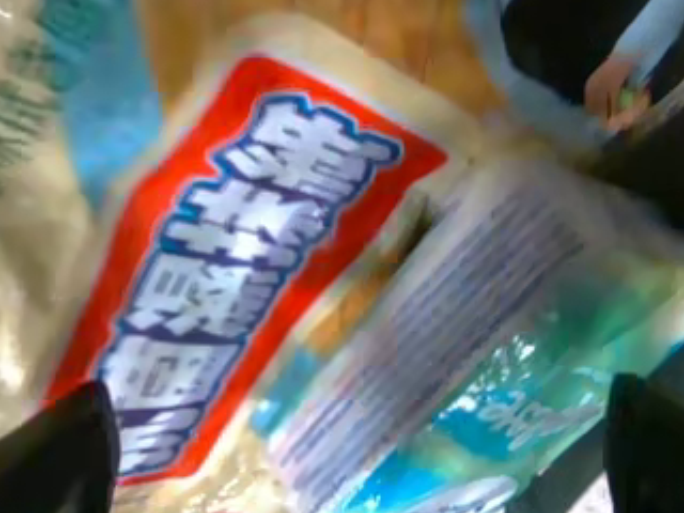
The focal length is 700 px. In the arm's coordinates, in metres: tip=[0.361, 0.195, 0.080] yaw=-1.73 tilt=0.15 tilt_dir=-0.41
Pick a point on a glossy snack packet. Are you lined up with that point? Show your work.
Glossy snack packet: at (259, 214)
Going straight down, the gripper lands at: (355, 323)
Error right in the picture ≈ -0.014 m
Error up in the picture ≈ 0.024 m
Picture right, in the arm's axes = (cos(yaw), sin(yaw)) = (cos(-1.73), sin(-1.73)) = (-0.159, -0.987)
Picture up, in the arm's axes = (-sin(yaw), cos(yaw)) = (0.987, -0.159)
Move = error right × picture right + error up × picture up = -0.014 × (-0.159, -0.987) + 0.024 × (0.987, -0.159) = (0.026, 0.010) m
New position = tip + move = (0.361, 0.195) + (0.026, 0.010) = (0.387, 0.205) m
Length of the move = √(0.026² + 0.010²) = 0.028 m
Lined up (within 0.02 m)? 0.028 ≥ 0.02, so no
